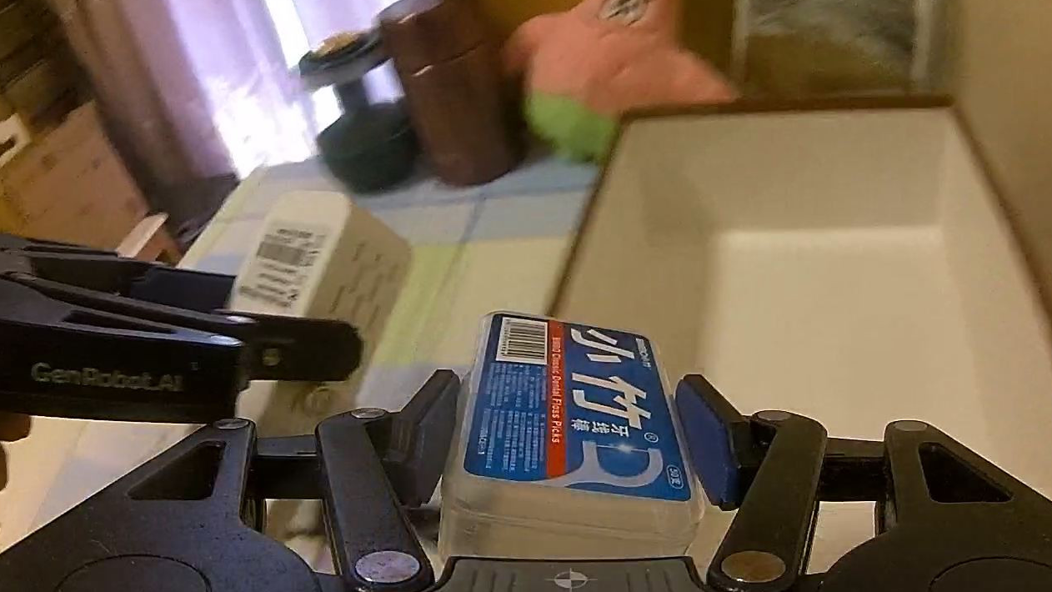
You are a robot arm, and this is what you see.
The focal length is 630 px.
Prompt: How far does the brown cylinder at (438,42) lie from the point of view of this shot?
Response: Around 56.4cm.

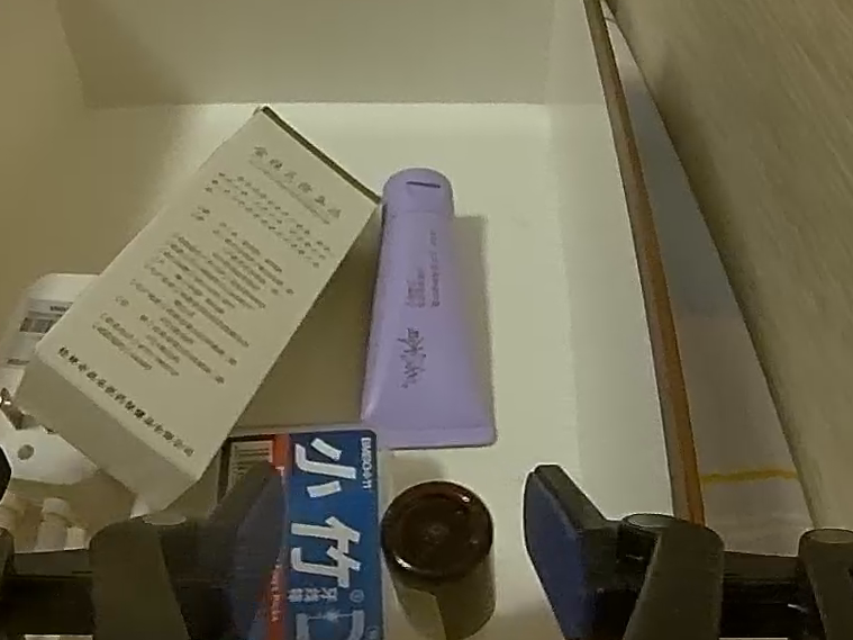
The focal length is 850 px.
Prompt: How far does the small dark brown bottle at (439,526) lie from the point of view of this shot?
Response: Around 17.2cm.

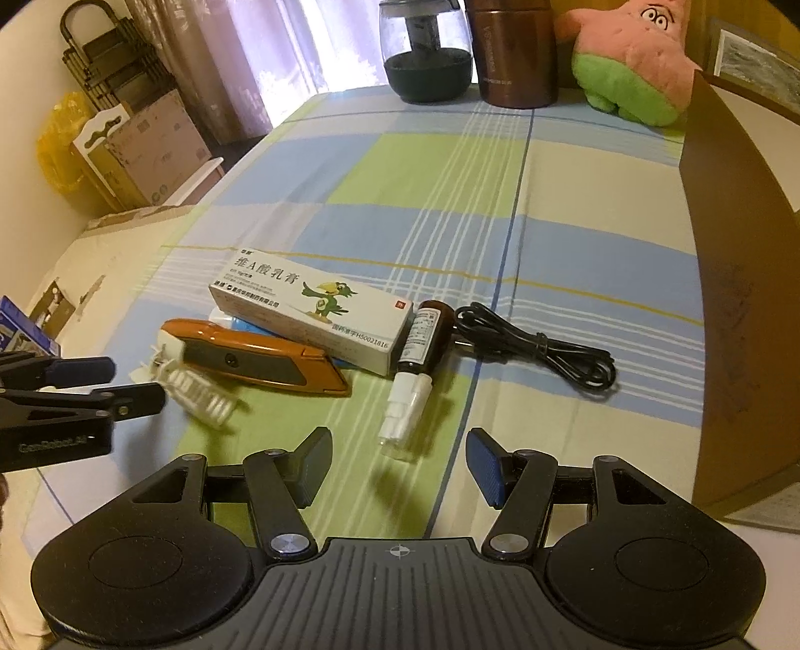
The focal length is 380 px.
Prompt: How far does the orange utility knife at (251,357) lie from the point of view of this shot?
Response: Around 21.6cm.

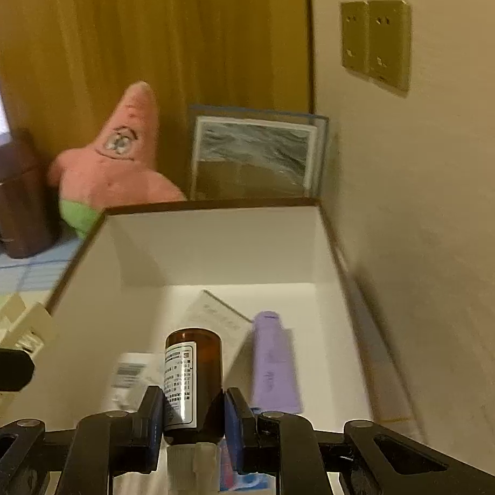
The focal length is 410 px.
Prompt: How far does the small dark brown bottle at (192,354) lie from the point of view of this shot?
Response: Around 14.1cm.

